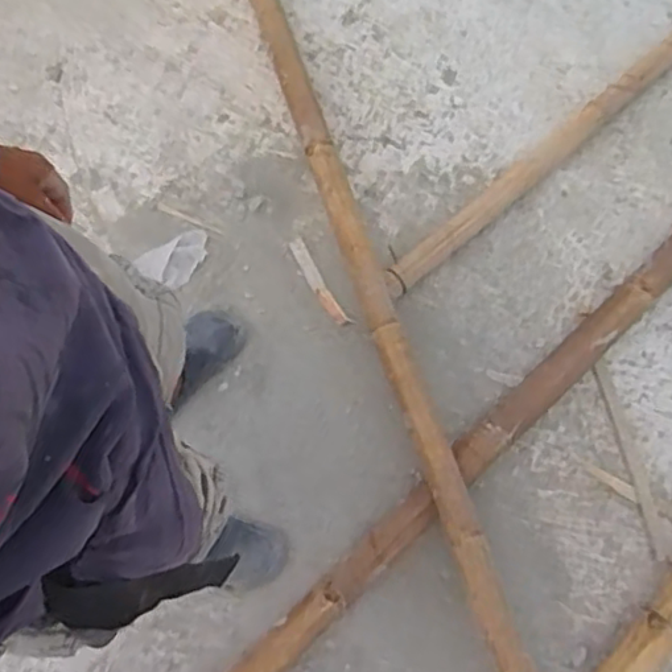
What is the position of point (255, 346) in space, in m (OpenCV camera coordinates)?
(-0.146, 0.019, 1.397)

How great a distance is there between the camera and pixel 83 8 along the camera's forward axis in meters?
1.650

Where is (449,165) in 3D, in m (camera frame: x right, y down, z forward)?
(0.233, -0.348, 1.543)

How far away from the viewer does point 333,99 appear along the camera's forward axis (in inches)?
61.94

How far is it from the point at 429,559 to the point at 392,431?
8.93 inches

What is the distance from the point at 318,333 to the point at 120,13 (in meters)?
0.846

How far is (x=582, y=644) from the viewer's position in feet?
4.105

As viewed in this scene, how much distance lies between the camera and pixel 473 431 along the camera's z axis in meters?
1.289

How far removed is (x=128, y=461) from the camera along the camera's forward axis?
47.9cm

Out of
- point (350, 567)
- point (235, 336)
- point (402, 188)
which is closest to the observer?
point (350, 567)

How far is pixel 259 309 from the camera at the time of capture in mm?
1419

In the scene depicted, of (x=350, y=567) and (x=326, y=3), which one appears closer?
(x=350, y=567)

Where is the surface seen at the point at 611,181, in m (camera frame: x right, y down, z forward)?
(0.561, -0.314, 1.525)

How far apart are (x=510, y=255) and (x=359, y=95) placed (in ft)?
1.504

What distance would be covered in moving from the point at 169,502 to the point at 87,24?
142.7 centimetres

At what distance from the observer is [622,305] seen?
1.380 meters

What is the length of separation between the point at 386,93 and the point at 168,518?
4.147 ft

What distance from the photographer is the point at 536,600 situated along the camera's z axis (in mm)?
1278

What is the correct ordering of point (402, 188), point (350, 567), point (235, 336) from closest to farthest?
point (350, 567) < point (235, 336) < point (402, 188)

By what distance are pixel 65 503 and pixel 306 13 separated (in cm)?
147.7

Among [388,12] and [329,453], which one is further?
[388,12]

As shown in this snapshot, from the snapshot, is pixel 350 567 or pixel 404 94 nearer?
pixel 350 567

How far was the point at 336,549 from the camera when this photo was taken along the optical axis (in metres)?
1.270
